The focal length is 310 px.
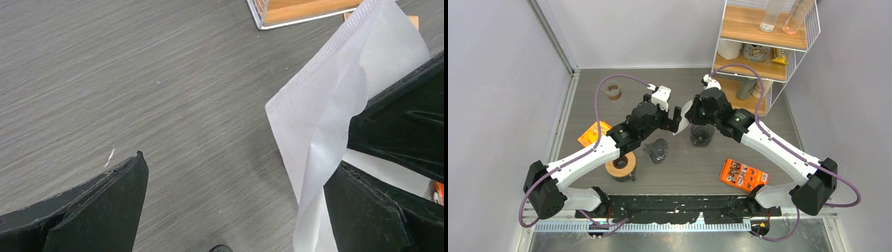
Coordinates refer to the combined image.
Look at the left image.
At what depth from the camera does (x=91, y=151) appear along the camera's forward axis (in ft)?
1.25

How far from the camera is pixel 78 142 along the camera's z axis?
0.39 meters

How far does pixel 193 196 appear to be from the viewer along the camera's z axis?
36.4 centimetres

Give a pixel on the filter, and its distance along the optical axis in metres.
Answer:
(348,113), 0.132 metres

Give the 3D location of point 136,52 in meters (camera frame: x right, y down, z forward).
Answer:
(-0.116, -0.100, 0.429)

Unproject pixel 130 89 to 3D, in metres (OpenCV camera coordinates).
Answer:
(-0.118, -0.047, 0.410)

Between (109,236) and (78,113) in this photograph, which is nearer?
(109,236)

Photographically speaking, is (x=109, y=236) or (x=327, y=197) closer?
(x=109, y=236)

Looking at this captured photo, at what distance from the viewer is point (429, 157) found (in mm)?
122

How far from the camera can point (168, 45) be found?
43.4 centimetres

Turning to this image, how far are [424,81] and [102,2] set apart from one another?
45.4cm

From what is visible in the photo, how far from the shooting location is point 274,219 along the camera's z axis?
13.98 inches

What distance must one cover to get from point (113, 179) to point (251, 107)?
0.30 metres

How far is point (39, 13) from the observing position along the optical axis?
1.469 ft

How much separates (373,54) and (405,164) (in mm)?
49

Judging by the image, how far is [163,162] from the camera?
1.239 feet

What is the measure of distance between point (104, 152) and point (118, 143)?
0.02m

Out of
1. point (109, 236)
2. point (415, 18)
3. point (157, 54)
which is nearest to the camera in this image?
point (109, 236)
